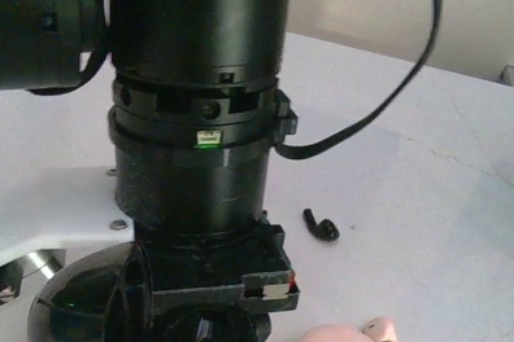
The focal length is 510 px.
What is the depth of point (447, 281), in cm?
32.9
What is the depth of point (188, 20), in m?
0.14
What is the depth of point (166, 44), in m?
0.14
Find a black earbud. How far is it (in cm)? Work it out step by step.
Pixel: (325, 229)
Opposite edges: (304, 219), (338, 237)
Span in pixels = √((338 - 304)² + (237 - 219)²) = 38 px
True span ≈ 2.7 cm
Depth = focal length · true span / span in pixels = 510 · 2.7 / 38 = 36.2 cm
